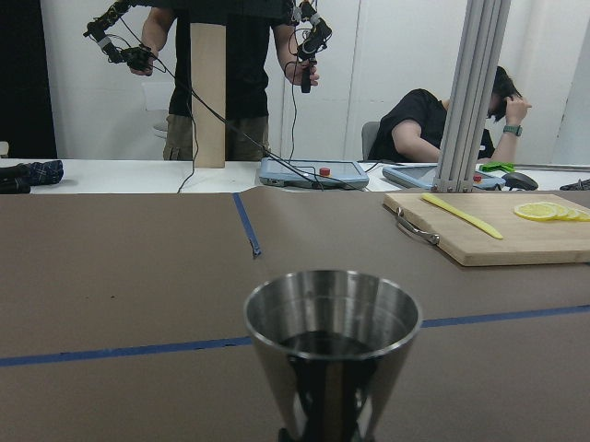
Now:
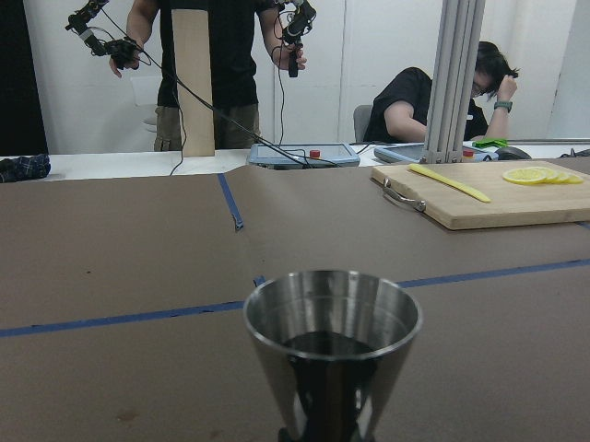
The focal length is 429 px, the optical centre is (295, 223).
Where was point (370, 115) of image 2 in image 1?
[377, 131]
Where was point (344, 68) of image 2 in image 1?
[353, 83]
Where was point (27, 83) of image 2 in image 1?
[39, 83]
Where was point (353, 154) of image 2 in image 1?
[362, 173]
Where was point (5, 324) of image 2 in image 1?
[34, 350]
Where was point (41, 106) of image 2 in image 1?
[52, 106]
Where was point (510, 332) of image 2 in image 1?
[525, 381]
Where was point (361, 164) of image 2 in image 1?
[371, 185]
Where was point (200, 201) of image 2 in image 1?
[217, 222]
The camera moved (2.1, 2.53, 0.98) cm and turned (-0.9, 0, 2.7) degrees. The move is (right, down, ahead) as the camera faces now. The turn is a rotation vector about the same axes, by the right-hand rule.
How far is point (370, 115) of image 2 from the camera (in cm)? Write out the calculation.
Match in image 1: (377, 131)
Lens distortion: small
With the camera's turn undone = (377, 131) rotated by (0.9, 0, -2.7) degrees = (373, 120)
Parallax in y = 120 − 115 = 5 px, too small to triangulate
Depth by eye ≈ 183.8 cm
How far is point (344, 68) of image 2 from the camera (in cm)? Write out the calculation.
Match in image 1: (353, 83)
Lens distortion: small
With the camera's turn undone = (353, 83) rotated by (0.9, 0, -2.7) degrees = (346, 73)
Parallax in y = 73 − 68 = 5 px, too small to triangulate
Depth by eye ≈ 259.3 cm
